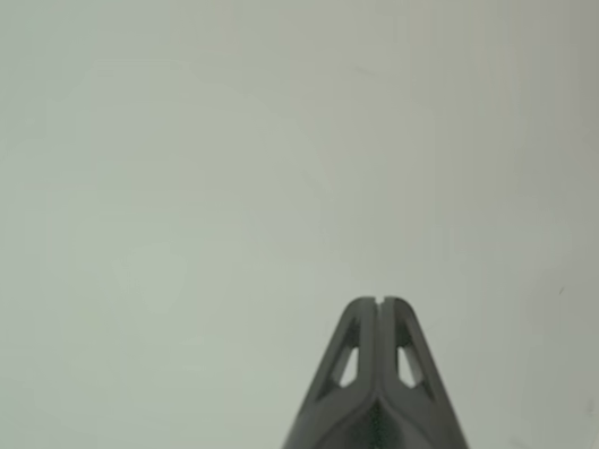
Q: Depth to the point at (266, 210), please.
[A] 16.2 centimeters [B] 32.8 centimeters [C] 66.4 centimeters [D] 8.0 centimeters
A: C
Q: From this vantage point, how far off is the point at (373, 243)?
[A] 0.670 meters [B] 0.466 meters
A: A
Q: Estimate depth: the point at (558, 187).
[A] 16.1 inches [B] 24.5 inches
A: B
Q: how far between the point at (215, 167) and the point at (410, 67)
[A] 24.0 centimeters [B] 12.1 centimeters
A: A
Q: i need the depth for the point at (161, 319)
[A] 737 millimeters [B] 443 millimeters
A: A
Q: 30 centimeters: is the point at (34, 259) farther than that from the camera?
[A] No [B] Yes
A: B
